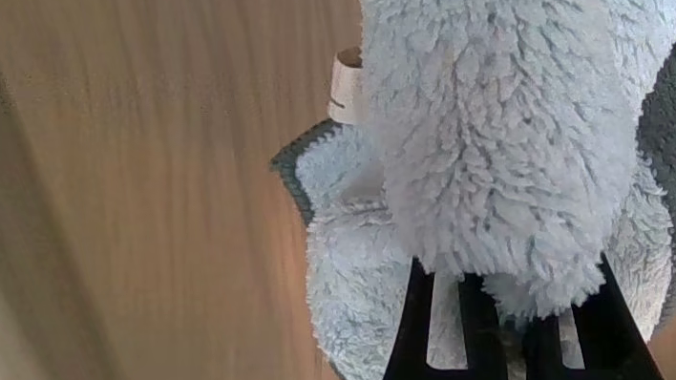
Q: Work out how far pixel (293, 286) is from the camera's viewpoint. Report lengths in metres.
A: About 0.387 m.
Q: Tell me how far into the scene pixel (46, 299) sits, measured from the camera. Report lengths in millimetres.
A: About 406 mm.
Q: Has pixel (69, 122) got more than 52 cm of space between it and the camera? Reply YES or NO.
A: NO.
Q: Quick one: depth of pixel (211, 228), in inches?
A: About 14.5 in.
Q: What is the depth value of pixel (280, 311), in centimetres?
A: About 40.2 cm.
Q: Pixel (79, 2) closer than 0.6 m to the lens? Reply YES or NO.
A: YES.
